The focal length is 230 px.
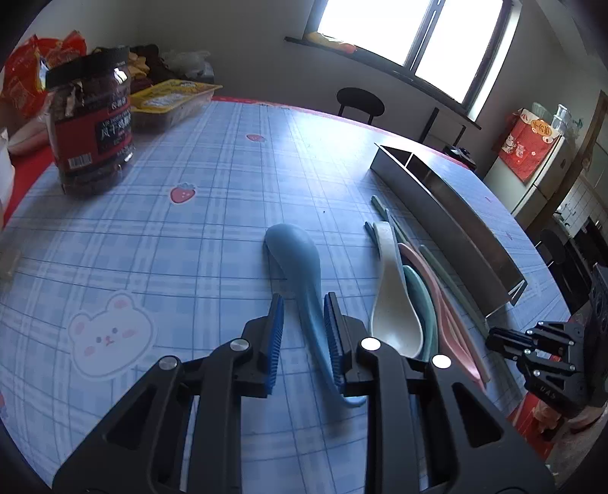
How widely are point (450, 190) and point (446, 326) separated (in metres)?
0.228

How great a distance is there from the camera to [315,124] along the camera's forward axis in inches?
16.46

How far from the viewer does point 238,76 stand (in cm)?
89.9

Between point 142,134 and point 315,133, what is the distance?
0.283 m

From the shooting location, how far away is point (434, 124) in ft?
4.184

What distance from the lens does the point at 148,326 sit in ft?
0.365

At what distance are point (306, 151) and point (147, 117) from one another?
233 millimetres

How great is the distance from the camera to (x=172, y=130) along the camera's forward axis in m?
0.269

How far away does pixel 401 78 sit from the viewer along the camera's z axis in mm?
1021

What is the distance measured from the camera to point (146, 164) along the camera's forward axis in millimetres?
207

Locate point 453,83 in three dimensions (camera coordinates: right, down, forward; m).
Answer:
(1.118, -1.196, 1.165)

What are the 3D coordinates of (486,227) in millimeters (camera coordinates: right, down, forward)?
(251, -22, 251)

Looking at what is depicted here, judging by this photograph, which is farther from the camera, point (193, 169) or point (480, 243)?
point (480, 243)

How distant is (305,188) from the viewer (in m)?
0.248

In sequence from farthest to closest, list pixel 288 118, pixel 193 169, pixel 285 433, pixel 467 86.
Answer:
pixel 467 86, pixel 288 118, pixel 193 169, pixel 285 433

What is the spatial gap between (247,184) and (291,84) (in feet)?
3.499

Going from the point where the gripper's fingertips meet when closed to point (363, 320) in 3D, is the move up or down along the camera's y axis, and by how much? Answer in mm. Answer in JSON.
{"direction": "down", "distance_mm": 20}

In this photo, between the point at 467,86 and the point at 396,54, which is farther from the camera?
the point at 467,86

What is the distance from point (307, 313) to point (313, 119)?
1.390 feet

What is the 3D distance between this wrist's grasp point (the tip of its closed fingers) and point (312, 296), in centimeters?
2.0

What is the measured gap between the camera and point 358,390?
0.211 feet

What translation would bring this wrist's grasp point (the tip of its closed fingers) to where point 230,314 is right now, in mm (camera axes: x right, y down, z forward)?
(-45, 8, 4)

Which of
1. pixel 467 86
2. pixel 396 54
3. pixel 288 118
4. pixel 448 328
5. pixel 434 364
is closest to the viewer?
pixel 434 364

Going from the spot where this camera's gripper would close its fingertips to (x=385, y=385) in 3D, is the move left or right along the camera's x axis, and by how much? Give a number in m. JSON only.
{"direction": "right", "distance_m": 0.024}

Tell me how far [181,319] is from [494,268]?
355 millimetres

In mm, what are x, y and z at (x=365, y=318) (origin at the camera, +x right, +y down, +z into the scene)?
(44, 54, 159)

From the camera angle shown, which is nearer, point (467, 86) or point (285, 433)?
point (285, 433)
